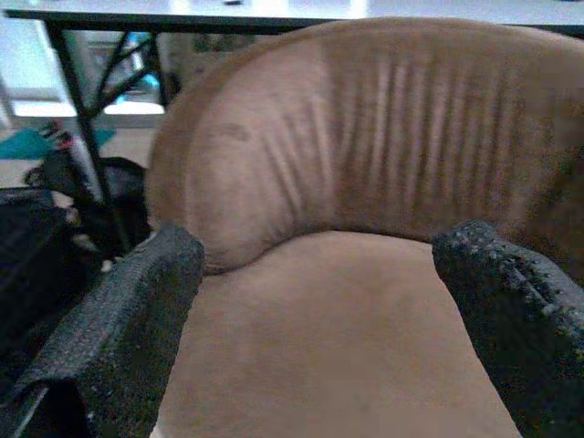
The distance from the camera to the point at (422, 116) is 65.7cm.
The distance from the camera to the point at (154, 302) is 7.2cm.
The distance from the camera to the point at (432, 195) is 68.3cm.
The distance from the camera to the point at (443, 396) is 44.4cm.
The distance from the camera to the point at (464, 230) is 9.4cm.
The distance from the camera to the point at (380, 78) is 66.1cm.
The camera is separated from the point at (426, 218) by 70.5cm.
